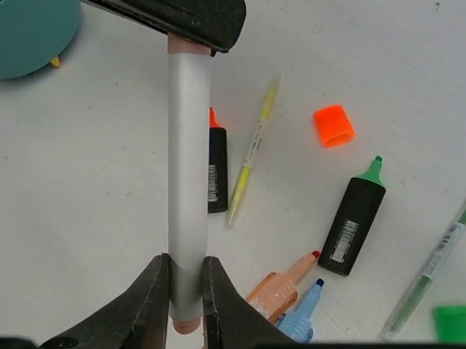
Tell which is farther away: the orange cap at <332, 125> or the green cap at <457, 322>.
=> the orange cap
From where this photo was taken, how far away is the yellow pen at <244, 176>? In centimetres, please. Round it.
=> 35 centimeters
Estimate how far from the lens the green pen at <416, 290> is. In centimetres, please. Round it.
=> 30 centimeters
